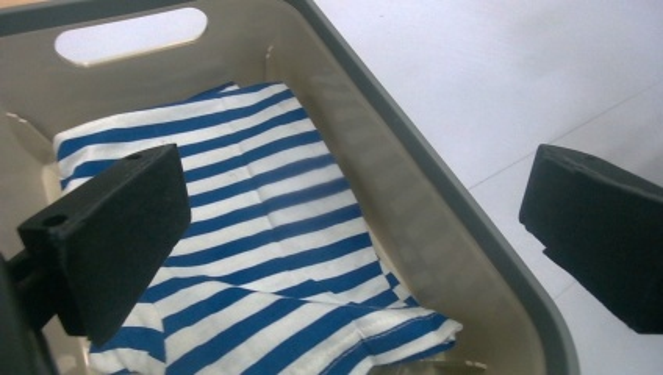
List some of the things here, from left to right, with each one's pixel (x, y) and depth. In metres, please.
- blue striped cloth: [275, 269], 0.181 m
- gray plastic bin: [446, 250], 0.168 m

